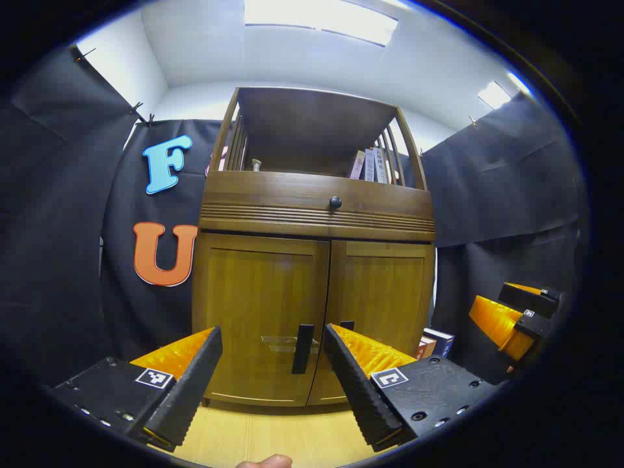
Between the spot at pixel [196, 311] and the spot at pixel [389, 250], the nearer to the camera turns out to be the spot at pixel [196, 311].
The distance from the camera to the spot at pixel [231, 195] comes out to 393 mm.
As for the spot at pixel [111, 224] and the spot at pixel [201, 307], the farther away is the spot at pixel [111, 224].
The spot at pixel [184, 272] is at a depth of 701 mm.
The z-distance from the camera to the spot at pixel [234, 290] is 370 mm.
